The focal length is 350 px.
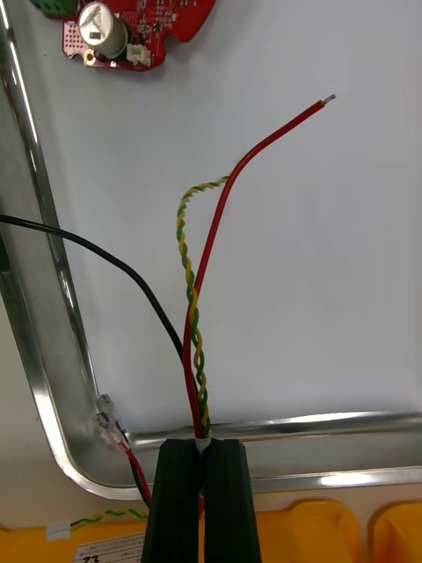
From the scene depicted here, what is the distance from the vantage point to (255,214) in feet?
0.59

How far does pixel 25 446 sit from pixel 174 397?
0.375 feet

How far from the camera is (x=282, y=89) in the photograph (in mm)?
163

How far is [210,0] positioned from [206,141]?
0.183ft

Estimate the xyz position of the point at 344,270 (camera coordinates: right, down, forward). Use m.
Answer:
(0.076, -0.006, 0.186)

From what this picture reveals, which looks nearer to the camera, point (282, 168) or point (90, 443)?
point (282, 168)

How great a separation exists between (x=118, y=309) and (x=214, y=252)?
65 millimetres

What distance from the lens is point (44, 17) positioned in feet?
0.53

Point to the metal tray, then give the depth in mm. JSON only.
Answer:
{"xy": [54, 264], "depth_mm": 189}

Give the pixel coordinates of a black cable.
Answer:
(106, 254)

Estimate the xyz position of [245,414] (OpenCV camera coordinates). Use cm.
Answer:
(2.6, 8.3, 21.5)

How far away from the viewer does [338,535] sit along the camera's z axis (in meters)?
0.21

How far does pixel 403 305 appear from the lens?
0.19 meters

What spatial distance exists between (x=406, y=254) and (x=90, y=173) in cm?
17.1

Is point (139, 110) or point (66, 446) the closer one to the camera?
point (139, 110)

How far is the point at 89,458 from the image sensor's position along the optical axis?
203 millimetres

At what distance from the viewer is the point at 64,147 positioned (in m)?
0.18

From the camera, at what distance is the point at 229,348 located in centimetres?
20.3

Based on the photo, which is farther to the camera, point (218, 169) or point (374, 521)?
point (374, 521)
